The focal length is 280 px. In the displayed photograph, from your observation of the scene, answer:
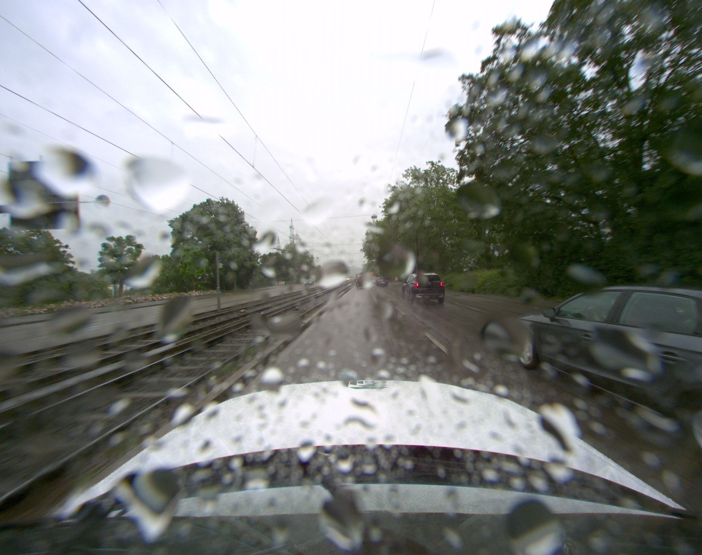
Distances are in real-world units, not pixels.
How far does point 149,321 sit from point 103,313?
976 cm

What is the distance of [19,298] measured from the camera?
29148 millimetres

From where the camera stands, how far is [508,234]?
17699mm

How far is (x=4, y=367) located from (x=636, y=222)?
17.2 m

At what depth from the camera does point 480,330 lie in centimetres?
745

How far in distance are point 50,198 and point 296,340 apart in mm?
17554

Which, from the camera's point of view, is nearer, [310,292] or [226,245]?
[310,292]

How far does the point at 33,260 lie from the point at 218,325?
1377 inches

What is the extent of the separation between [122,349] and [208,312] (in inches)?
296

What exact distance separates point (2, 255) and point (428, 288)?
41.0 metres

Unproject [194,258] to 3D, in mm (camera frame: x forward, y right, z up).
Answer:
(43080, -23609, 2880)

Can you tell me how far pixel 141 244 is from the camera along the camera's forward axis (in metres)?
28.7

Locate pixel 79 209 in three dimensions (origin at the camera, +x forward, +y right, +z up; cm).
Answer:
(1499, -1414, 348)

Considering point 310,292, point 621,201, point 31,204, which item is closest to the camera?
point 621,201

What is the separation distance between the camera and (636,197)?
8146 millimetres

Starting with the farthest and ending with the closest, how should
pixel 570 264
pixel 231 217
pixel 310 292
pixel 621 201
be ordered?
pixel 231 217
pixel 310 292
pixel 570 264
pixel 621 201

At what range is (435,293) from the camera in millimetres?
13571

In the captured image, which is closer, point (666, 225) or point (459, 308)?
point (666, 225)

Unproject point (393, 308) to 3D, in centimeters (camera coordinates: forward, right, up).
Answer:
(1325, 205, -144)

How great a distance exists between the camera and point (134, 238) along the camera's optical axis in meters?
27.6

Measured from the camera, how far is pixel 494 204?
11.3 m

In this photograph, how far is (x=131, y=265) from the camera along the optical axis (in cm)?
2699

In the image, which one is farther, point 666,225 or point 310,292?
point 310,292
